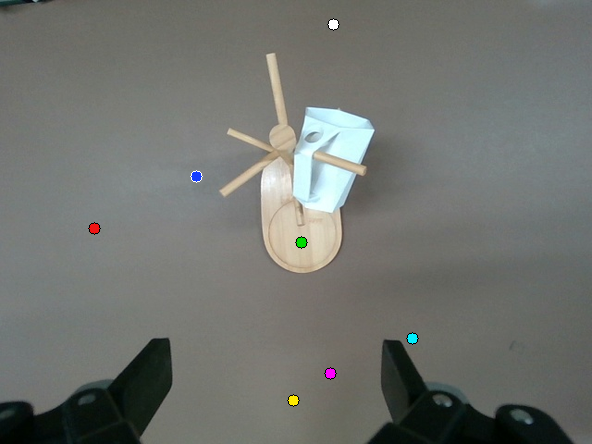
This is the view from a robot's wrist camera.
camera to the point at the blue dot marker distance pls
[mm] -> 639
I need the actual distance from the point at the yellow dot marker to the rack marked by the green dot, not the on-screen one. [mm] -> 298
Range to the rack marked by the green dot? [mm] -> 629
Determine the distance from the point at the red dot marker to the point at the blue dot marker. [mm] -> 215
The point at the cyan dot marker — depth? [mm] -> 643
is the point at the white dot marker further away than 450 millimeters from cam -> Yes.
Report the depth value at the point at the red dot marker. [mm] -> 654
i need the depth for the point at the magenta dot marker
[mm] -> 656
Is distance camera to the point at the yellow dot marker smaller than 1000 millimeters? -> Yes.
